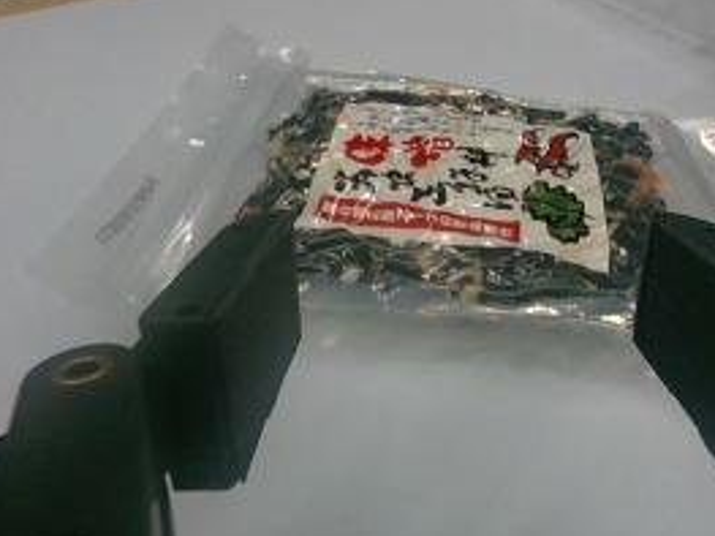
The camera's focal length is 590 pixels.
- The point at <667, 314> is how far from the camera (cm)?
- It's roughly 9.4 cm from the lens.
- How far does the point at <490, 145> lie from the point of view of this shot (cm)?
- The camera is 26.4 cm from the point at <490, 145>.
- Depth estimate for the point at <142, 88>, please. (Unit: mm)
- 325 mm from the camera.
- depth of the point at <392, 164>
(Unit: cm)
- That's 25.3 cm.
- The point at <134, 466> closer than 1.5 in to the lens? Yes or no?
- No
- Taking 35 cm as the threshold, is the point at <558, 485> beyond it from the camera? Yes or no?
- No
